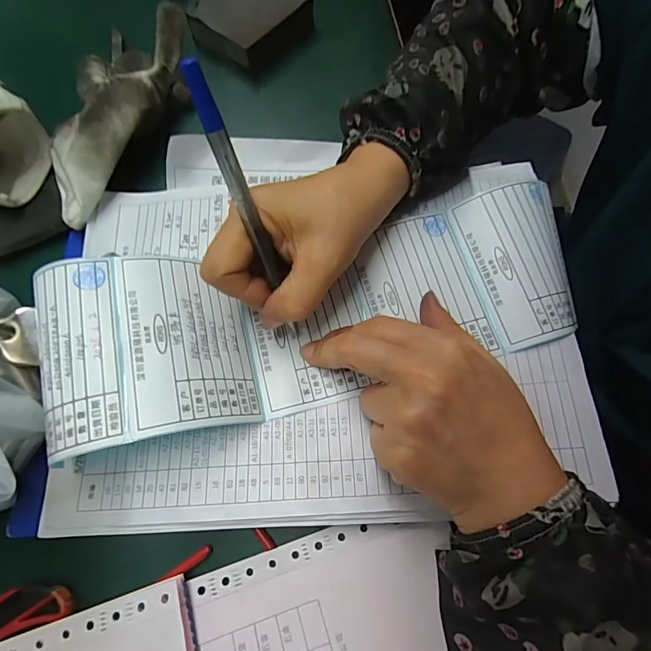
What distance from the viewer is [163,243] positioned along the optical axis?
0.263m

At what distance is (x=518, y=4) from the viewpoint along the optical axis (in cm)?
23.6

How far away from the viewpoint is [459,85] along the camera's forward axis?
23.6 cm

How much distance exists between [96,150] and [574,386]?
32.0 centimetres

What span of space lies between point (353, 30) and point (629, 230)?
26.9 centimetres

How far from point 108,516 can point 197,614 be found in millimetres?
66

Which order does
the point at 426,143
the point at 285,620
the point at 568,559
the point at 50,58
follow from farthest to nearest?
the point at 50,58 → the point at 426,143 → the point at 285,620 → the point at 568,559

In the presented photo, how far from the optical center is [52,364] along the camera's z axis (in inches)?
7.61

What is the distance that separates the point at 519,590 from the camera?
15.4cm

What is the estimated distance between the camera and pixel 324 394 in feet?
0.745

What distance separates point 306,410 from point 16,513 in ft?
0.537

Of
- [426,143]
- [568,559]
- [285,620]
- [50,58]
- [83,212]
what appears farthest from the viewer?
[50,58]

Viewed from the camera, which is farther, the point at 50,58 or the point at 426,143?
the point at 50,58

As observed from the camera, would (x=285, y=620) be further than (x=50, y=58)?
No

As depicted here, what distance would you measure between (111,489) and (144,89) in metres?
0.256

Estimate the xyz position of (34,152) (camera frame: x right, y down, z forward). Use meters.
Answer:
(-0.207, -0.123, 0.286)

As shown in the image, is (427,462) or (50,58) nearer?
(427,462)

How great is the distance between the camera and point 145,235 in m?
0.267

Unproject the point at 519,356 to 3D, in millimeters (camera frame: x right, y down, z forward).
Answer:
(111, 18, 229)

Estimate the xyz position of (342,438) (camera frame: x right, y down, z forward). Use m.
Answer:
(0.009, 0.061, 0.218)

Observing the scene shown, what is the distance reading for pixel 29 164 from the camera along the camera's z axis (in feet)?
0.950

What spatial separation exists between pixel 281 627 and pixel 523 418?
0.505ft

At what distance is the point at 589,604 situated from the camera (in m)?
0.148
